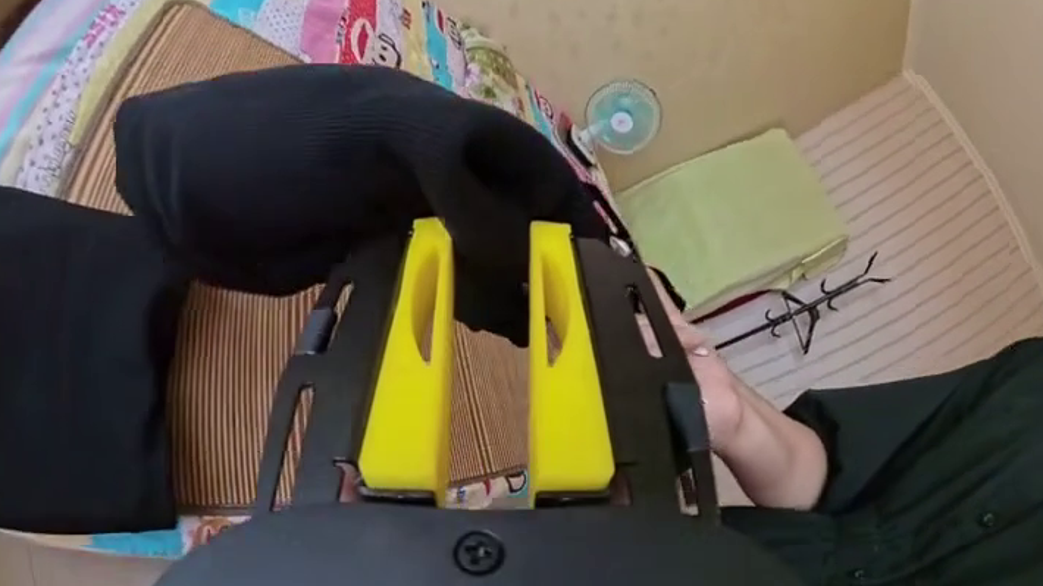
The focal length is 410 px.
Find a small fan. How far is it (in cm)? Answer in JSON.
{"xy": [622, 115], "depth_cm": 185.6}
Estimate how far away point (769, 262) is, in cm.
223.7
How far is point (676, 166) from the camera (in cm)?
269.9
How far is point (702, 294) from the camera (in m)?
2.41
